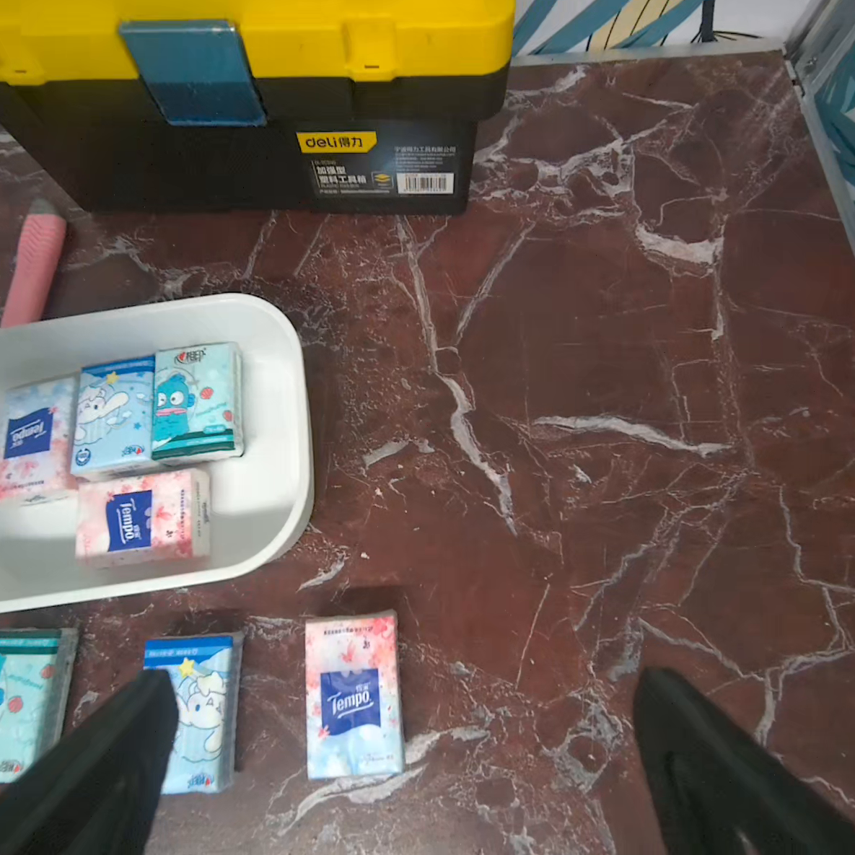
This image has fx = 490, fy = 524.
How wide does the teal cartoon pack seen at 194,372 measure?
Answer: approx. 5.7 centimeters
